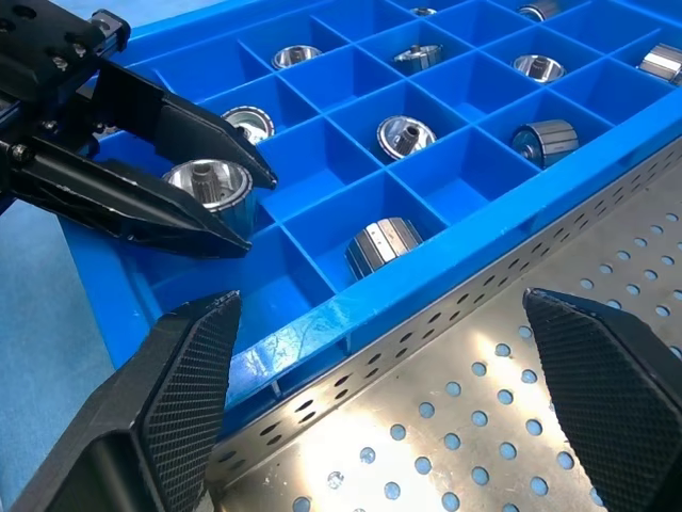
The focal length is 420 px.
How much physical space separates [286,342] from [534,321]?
0.068 meters

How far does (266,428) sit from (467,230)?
0.098m

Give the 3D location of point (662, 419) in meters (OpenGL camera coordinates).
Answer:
(0.047, -0.024, -0.060)

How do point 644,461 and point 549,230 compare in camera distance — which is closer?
point 644,461

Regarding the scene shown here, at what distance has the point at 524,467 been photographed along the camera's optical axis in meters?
0.161

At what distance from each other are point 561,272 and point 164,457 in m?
0.205

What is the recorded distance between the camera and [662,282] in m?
0.209

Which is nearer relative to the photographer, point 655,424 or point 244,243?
point 655,424

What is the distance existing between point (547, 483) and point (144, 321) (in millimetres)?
157

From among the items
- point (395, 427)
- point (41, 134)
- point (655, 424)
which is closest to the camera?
point (655, 424)

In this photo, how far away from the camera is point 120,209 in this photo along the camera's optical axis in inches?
5.30

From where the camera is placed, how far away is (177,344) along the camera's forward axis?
0.071 m

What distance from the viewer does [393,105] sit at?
0.247 m

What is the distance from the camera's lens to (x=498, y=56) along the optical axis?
0.889 ft

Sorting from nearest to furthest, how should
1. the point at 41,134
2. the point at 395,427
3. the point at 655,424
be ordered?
the point at 655,424
the point at 41,134
the point at 395,427

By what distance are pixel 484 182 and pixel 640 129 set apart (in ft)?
0.233

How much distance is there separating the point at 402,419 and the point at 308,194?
5.04 inches

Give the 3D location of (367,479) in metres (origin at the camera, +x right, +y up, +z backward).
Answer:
(0.012, -0.085, -0.159)

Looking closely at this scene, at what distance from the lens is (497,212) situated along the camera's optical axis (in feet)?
0.514

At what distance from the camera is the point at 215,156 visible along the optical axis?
0.194 m

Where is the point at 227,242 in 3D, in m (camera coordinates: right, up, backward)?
(-0.039, 0.005, -0.152)

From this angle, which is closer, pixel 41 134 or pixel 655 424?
pixel 655 424

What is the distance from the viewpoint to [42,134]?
13.9 cm
